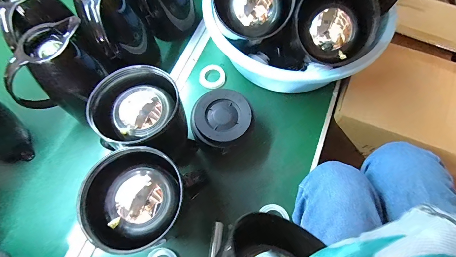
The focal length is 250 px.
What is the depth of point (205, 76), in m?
0.59
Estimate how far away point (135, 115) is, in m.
0.40
